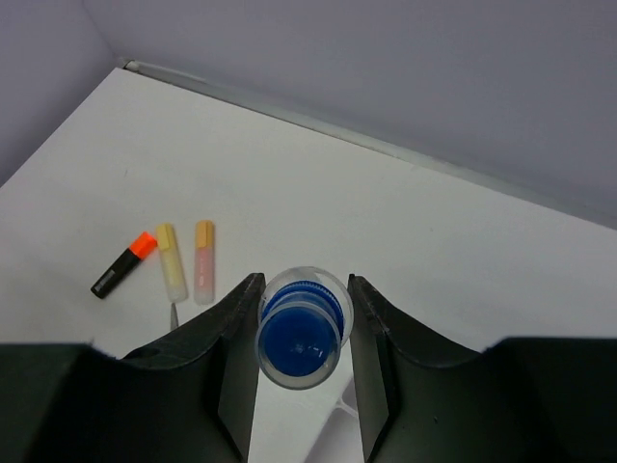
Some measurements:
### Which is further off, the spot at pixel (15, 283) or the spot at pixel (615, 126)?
the spot at pixel (15, 283)

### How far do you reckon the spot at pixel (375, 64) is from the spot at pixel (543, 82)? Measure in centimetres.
18.9 cm

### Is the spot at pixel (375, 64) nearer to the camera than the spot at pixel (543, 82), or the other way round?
the spot at pixel (543, 82)

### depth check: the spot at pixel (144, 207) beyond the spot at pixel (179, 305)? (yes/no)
yes

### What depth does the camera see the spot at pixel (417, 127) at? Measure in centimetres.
53.8 cm

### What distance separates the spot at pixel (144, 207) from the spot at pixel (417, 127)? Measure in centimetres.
41.9 cm

